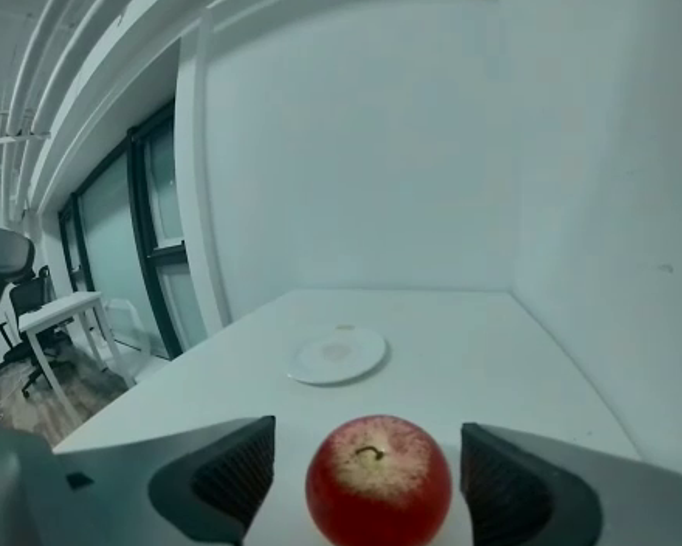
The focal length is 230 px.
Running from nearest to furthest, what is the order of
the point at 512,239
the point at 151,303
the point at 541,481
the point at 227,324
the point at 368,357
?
the point at 541,481, the point at 368,357, the point at 512,239, the point at 227,324, the point at 151,303

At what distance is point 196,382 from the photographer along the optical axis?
0.939 ft

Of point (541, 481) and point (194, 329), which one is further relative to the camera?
point (194, 329)

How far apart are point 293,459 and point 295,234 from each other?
59.2 cm

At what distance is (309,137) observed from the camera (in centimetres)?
60.8

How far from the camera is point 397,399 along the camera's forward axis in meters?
0.228

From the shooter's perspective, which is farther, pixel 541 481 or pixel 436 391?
pixel 436 391

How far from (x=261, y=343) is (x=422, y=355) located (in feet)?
0.873

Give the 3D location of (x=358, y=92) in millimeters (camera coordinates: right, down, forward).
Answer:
(35, -466, 536)

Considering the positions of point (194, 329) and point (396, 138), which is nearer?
point (396, 138)

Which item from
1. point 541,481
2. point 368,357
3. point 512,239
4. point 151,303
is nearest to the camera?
point 541,481

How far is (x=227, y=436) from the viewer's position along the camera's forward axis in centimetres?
5.8

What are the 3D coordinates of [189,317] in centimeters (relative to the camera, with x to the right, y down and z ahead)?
(-105.0, 27.8, 147.4)

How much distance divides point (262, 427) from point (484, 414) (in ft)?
0.741

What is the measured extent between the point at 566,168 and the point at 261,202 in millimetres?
736

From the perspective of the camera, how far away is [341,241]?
0.639 metres

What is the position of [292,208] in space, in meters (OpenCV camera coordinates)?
(-0.141, -0.185, 0.671)

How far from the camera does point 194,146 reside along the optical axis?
71.3 cm

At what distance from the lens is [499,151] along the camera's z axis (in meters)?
0.451

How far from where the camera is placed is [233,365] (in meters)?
0.326

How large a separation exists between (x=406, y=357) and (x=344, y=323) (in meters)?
0.157

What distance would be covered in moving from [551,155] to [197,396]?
0.663 m

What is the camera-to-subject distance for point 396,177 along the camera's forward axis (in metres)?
0.553
